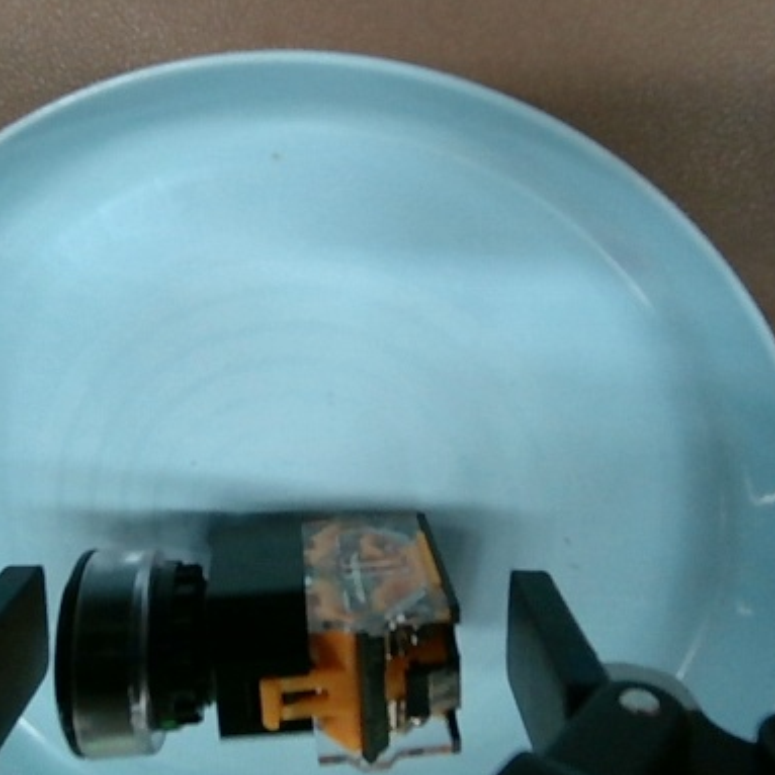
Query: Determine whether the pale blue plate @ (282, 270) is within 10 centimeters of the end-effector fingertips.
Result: yes
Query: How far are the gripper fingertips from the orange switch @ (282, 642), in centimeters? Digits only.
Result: 3.8
